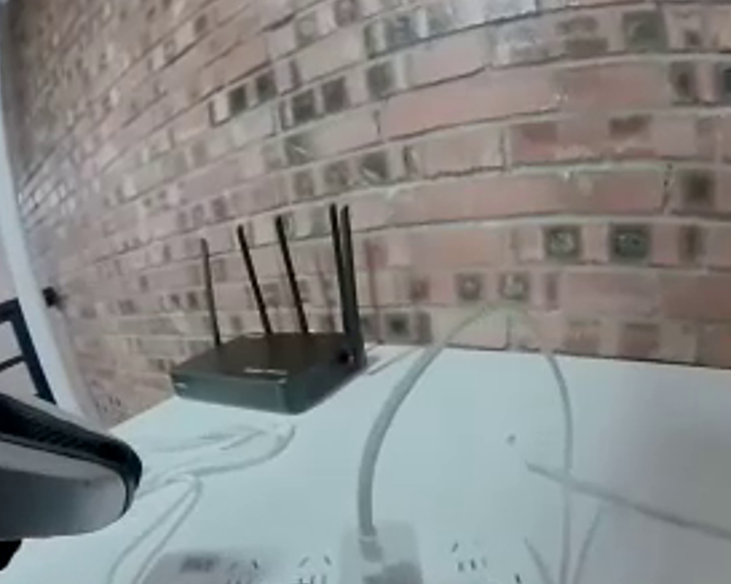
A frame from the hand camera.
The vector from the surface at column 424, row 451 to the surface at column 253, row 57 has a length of 694mm.
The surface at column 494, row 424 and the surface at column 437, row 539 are 158mm apart.
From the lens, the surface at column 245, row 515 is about 274mm away.
